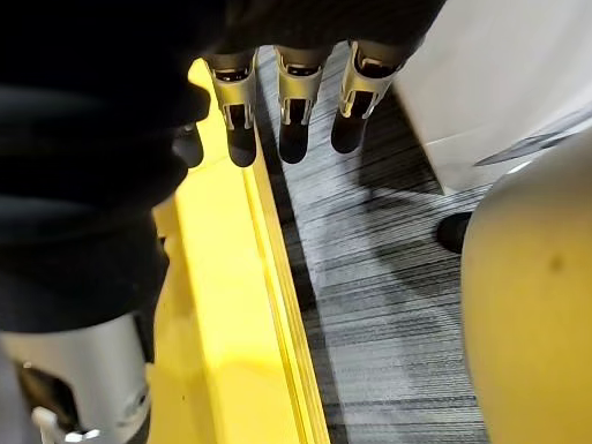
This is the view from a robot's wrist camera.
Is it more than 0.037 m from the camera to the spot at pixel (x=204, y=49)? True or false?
True.
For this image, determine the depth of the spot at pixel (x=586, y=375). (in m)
0.141
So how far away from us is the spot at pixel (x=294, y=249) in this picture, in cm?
65.9
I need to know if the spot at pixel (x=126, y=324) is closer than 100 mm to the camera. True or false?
True.
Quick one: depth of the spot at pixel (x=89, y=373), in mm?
60
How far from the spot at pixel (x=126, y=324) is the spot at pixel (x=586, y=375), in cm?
16.9
